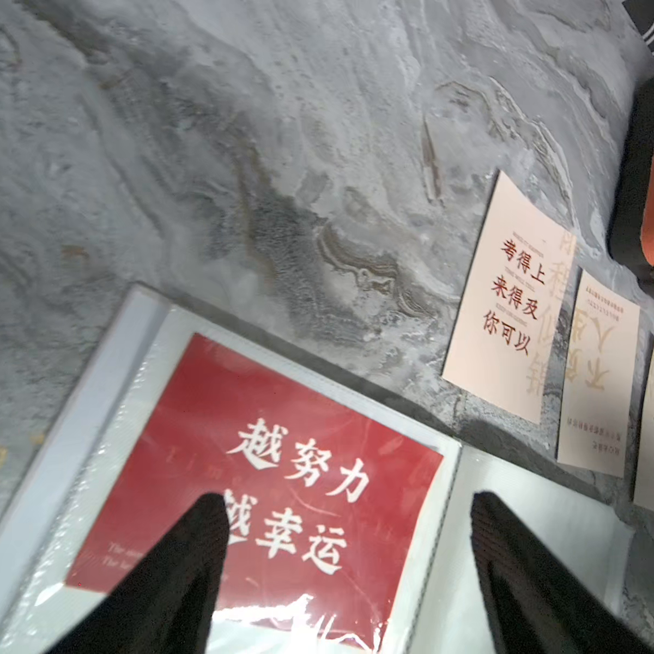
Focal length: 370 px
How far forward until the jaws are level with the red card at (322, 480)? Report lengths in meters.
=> 0.059 m.
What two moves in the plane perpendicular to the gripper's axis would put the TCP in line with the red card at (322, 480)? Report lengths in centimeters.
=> Left by 1.4 cm and down by 5.9 cm.
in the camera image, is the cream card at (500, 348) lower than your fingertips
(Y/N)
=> N.
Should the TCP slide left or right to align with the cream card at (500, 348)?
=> Right.
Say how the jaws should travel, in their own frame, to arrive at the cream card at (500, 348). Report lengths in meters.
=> Right by 0.101 m, down by 0.047 m and forward by 0.150 m.
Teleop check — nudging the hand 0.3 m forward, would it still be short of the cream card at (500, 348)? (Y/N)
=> N.
